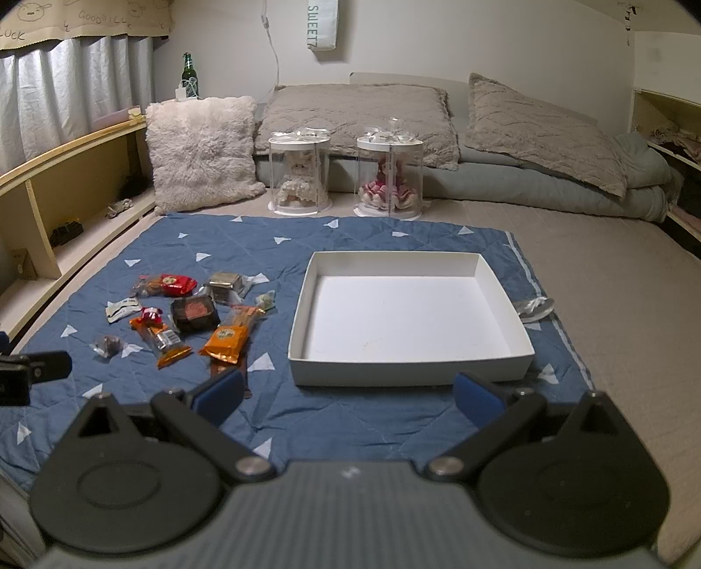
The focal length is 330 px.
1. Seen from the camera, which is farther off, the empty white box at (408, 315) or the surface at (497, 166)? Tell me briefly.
Farther: the surface at (497, 166)
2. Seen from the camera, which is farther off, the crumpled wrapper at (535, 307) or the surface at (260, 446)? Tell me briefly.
Farther: the crumpled wrapper at (535, 307)
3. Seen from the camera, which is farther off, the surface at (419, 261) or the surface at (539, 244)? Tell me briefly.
Farther: the surface at (539, 244)
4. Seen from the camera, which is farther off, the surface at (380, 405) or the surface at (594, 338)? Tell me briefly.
Farther: the surface at (594, 338)
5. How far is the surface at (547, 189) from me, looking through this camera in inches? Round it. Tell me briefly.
About 39 in from the camera.
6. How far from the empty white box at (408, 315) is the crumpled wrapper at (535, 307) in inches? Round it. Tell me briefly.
9 in or so.
